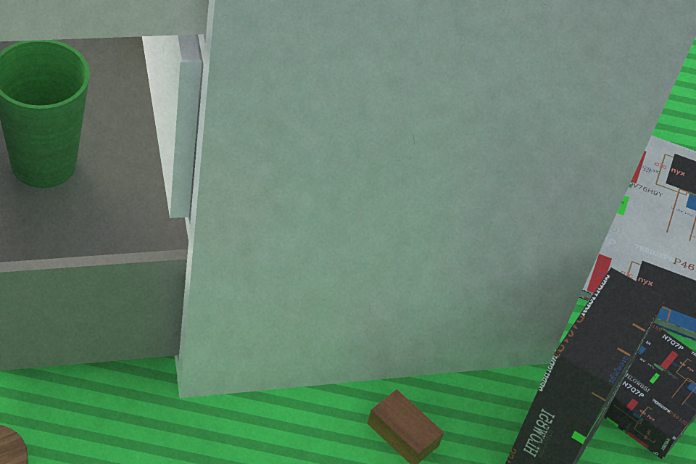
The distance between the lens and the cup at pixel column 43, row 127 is 102.9 cm.
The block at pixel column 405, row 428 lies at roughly 100.3 cm from the camera.
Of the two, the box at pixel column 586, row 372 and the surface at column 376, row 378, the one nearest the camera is the box at pixel column 586, row 372.
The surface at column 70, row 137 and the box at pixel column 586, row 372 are 42.3 cm apart.
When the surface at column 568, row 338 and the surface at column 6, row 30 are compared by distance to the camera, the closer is the surface at column 6, row 30.
